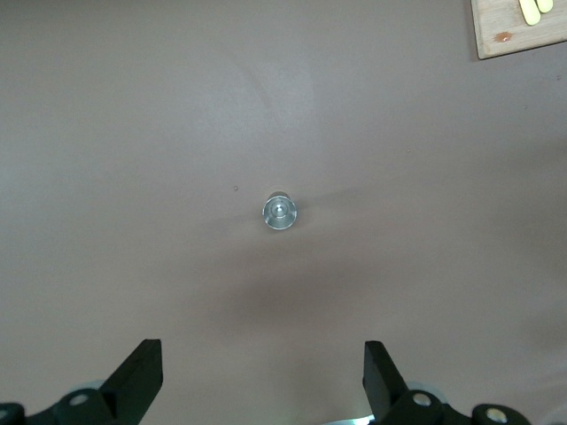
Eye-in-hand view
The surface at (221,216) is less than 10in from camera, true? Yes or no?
No.
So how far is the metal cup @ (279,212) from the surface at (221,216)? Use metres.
0.10m.
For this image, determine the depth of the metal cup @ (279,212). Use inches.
23in.
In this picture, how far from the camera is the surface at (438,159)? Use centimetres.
59cm.
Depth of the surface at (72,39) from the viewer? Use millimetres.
541mm.
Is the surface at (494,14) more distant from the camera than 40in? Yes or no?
No.
